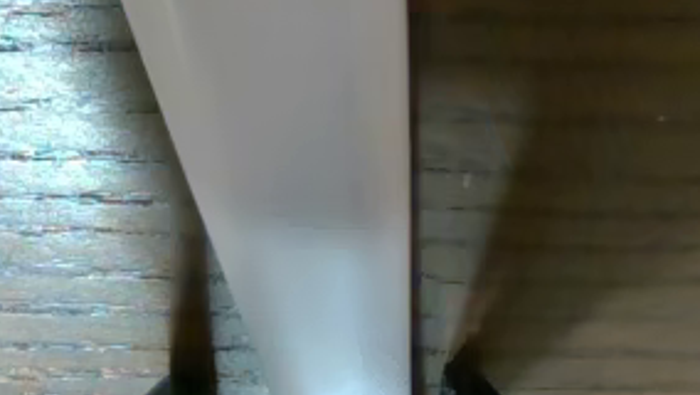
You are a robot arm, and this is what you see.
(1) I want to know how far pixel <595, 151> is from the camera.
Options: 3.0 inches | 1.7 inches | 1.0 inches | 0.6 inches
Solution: 3.0 inches
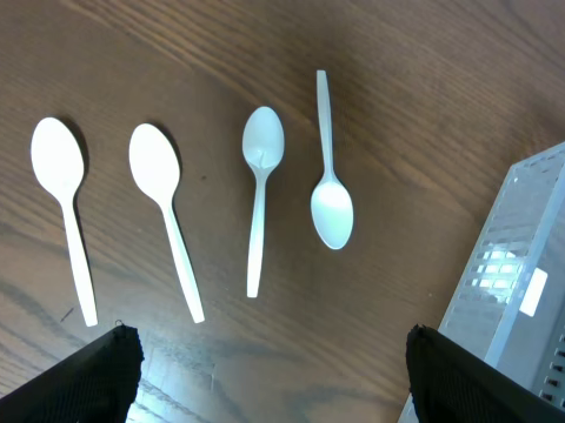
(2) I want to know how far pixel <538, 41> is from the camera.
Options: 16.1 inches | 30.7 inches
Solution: 16.1 inches
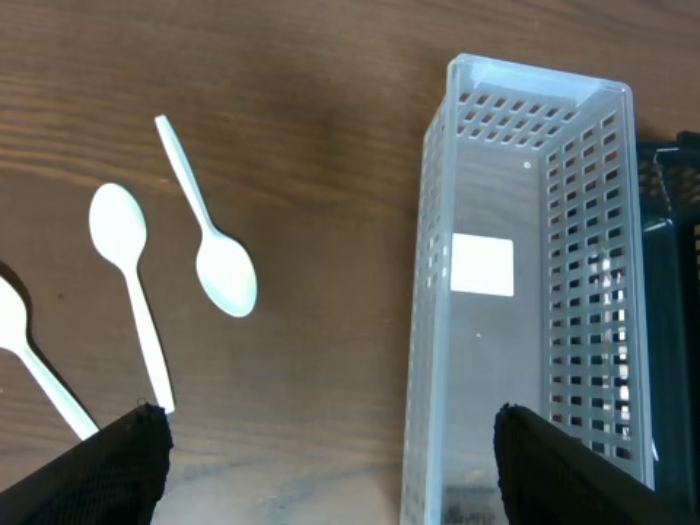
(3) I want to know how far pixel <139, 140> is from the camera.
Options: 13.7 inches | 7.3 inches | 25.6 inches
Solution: 13.7 inches
